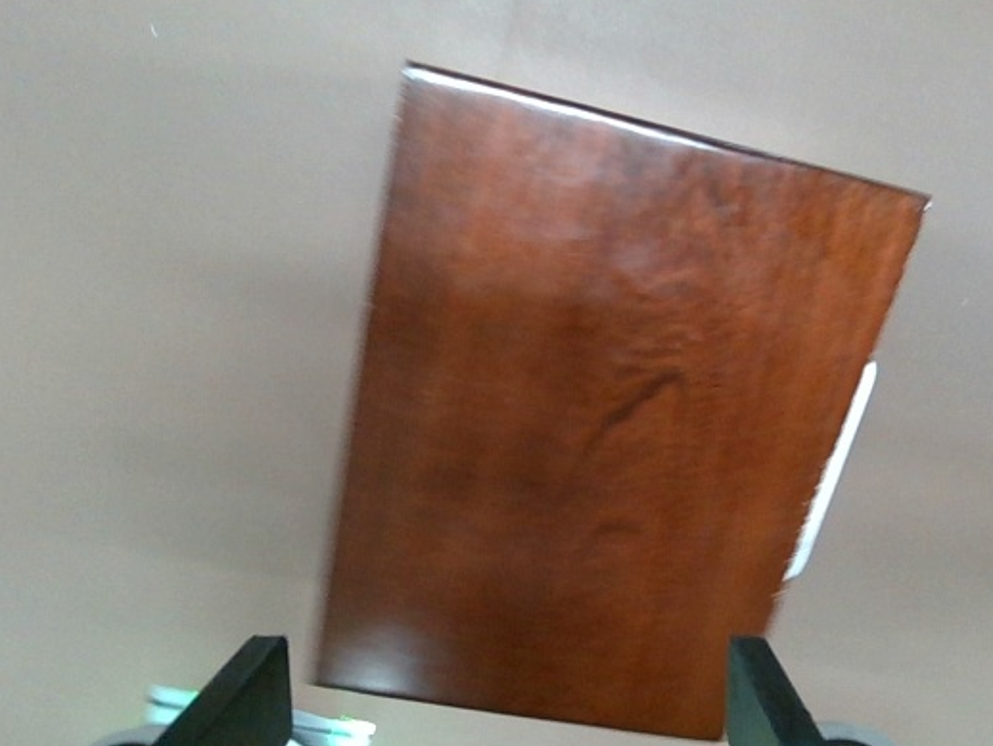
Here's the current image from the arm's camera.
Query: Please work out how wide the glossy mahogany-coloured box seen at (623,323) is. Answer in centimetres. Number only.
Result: 25
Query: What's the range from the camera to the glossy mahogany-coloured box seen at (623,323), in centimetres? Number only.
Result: 37
